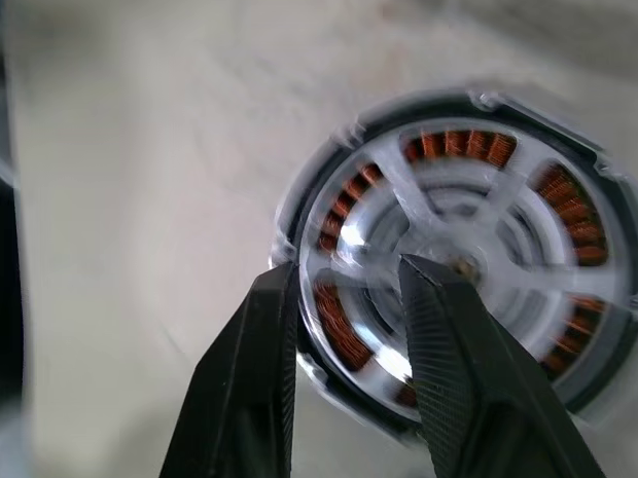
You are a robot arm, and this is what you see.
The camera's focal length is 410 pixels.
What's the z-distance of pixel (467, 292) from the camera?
roughly 0.074m

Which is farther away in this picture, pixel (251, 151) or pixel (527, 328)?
pixel (251, 151)

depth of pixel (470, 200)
roughly 0.113m

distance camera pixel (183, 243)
roughly 0.163m

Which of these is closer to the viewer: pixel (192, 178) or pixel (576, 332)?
pixel (576, 332)

